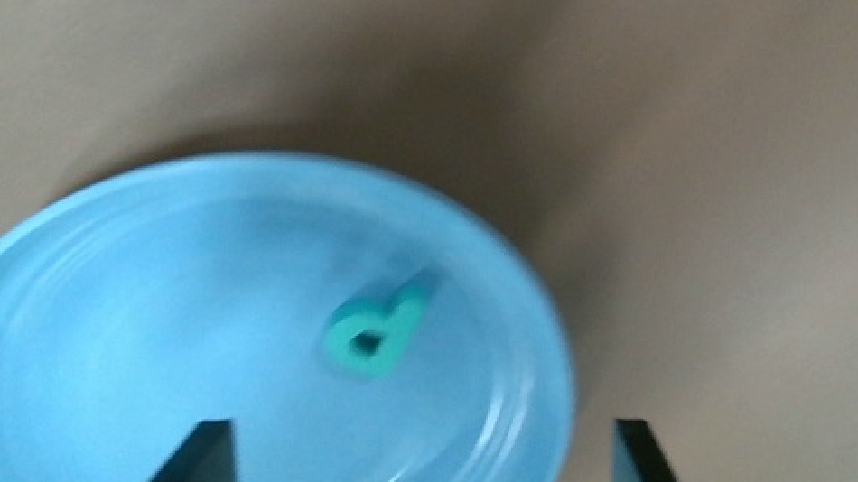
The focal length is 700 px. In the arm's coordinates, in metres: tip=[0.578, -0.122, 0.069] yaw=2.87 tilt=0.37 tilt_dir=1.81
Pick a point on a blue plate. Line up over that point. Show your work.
Blue plate: pixel (31, 331)
Where the gripper would land: (399, 293)
Error right in the image ~ -0.109 m
Error up in the image ~ 0.002 m
Image right, in the arm's axes = (cos(yaw), sin(yaw)) = (cos(2.87), sin(2.87)) = (-0.963, 0.268)
Image up, in the arm's axes = (-sin(yaw), cos(yaw)) = (-0.268, -0.963)
Move = error right * image right + error up * image up = -0.109 * (-0.963, 0.268) + 0.002 * (-0.268, -0.963) = (0.104, -0.031) m
New position = tip + move = (0.578, -0.122) + (0.104, -0.031) = (0.682, -0.153) m
Length of the move = sqrt(0.104**2 + (-0.031)**2) = 0.109 m
Lined up to begin with (within 0.02 m)? 0.109 >= 0.02, so no
